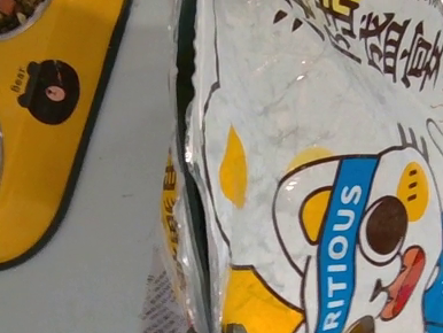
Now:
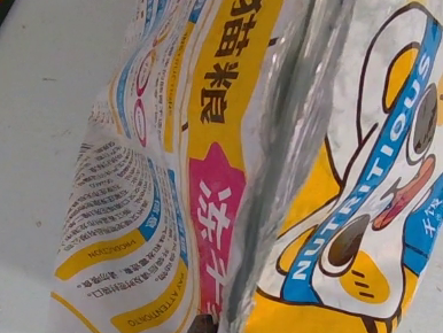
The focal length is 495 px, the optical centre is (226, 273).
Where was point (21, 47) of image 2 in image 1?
[102, 174]
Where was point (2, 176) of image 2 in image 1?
[106, 281]
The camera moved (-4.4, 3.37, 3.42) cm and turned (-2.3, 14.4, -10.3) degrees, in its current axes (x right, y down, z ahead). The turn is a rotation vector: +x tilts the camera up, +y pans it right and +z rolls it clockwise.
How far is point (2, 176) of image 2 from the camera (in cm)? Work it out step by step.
In image 1: (106, 281)
Lens distortion: small
Corrected for the turn = (106, 281) rotated by (2.3, -14.4, 10.3) degrees = (-35, 225)
Parallax in y = 225 − 176 = 49 px
Pixels from centre = 225 − 273 = -48 px
Depth = (focal length × move down − pixels from centre × move ahead) / parallax = (495 × 3.37 − (-48) × 3.42) / 49 = (1668.15 − (-164.16)) / 49 = 1832.31 / 49 = 37.4 cm
